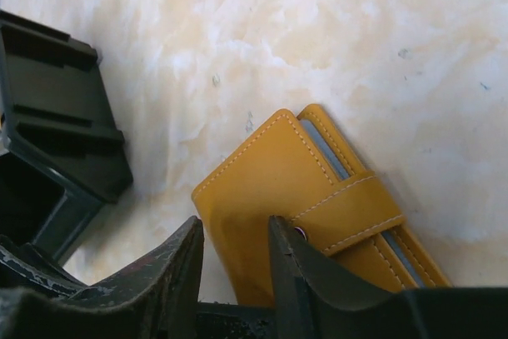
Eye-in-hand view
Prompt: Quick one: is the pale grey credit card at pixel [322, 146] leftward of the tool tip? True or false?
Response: false

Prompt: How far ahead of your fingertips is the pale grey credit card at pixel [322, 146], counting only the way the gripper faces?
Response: 0.020 m

